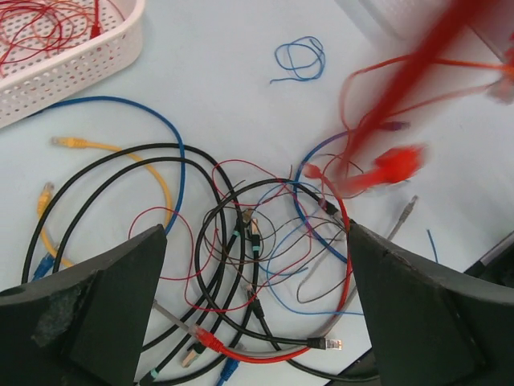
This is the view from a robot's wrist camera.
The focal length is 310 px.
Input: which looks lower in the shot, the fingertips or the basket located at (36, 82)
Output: the fingertips
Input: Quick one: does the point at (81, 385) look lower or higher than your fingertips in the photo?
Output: lower
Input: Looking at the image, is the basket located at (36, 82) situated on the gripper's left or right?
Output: left
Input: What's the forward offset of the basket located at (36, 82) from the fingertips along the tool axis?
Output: 0.264 m
